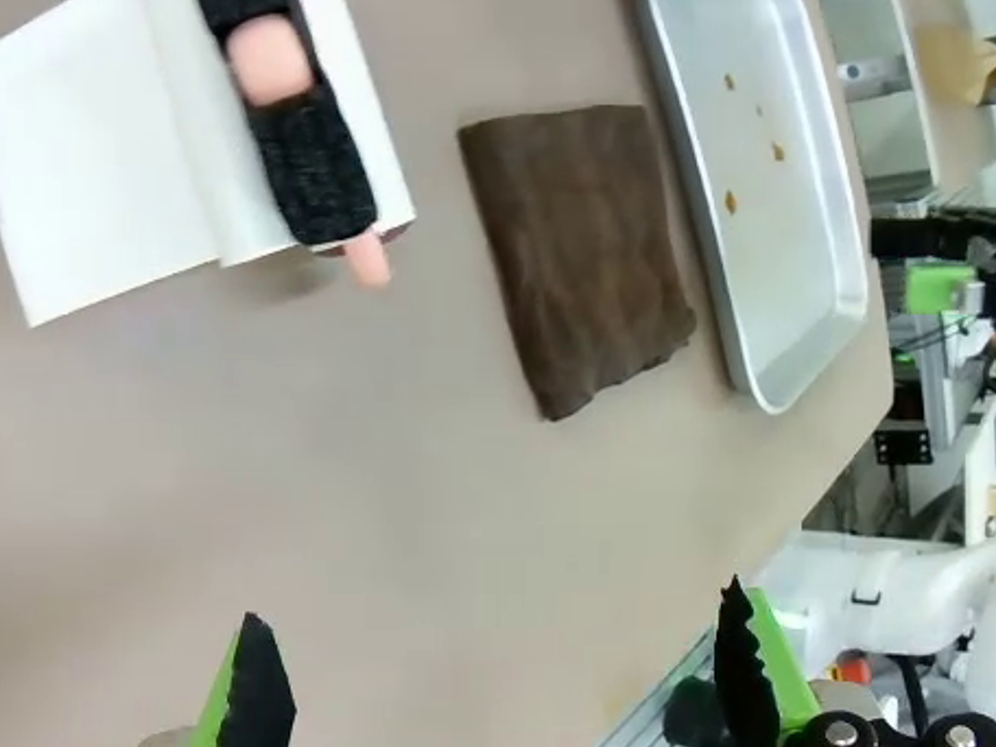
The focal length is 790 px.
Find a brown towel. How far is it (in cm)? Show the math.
Pixel: (566, 186)
Edge pixels: (549, 115), (622, 381)
Apparent size = sqrt((622 - 549)^2 + (381 - 115)^2) = 276 px
Physical size ≈ 16.2 cm
Depth = focal length * physical size / apparent size = 790 * 16.2 / 276 = 46.4 cm
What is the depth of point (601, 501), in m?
0.474
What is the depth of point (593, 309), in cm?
44.7
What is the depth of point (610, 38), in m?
0.481
